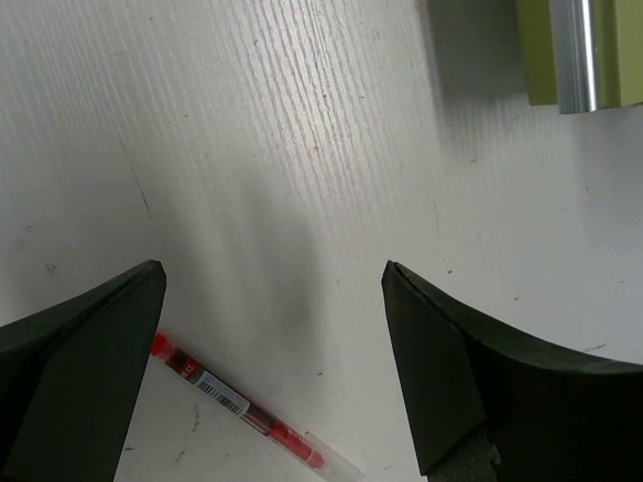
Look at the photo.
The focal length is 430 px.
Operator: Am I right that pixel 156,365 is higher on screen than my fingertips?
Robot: no
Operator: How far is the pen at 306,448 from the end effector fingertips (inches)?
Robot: about 5.1 inches
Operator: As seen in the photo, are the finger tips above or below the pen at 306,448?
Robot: above
